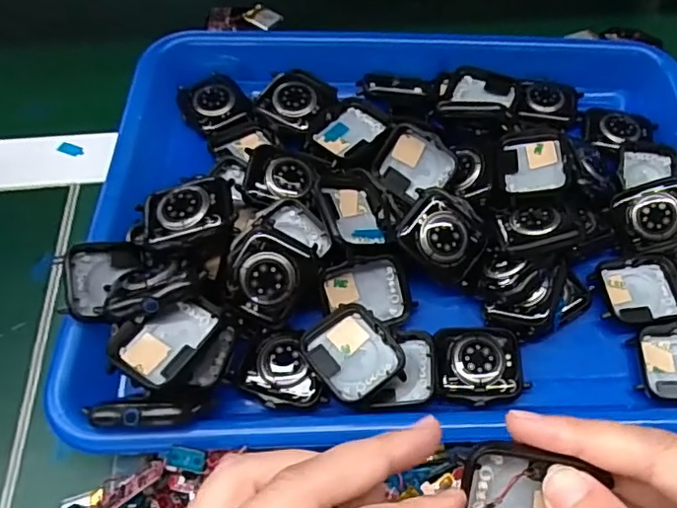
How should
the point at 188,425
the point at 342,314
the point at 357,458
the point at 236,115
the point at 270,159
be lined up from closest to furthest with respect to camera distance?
the point at 357,458
the point at 188,425
the point at 342,314
the point at 270,159
the point at 236,115

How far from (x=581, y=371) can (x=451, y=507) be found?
0.450 ft

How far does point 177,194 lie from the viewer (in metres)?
0.284

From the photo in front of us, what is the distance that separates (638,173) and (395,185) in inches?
5.54

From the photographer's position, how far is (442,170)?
1.000ft

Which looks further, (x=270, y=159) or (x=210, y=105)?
(x=210, y=105)

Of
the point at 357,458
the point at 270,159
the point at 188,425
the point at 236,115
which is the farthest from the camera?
the point at 236,115

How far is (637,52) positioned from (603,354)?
20.0 cm

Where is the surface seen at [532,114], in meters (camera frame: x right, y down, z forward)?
(0.118, -0.085, 0.337)

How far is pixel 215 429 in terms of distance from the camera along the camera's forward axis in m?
0.245

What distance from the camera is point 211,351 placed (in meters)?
0.265

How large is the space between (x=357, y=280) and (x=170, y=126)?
152 mm

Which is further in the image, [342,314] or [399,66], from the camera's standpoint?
[399,66]

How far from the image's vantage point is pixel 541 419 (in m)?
0.166

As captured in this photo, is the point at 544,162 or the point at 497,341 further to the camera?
the point at 544,162

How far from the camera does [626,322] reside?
0.875 ft

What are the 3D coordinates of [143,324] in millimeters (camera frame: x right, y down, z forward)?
(-82, 30, 260)

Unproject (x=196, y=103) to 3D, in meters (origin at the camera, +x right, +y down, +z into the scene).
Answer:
(-0.081, -0.088, 0.350)

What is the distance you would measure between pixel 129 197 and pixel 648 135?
294 mm

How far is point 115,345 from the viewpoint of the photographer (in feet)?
0.825

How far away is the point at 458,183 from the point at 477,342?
3.43 inches

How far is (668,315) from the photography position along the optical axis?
0.268 m

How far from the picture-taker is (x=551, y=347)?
27.0 centimetres
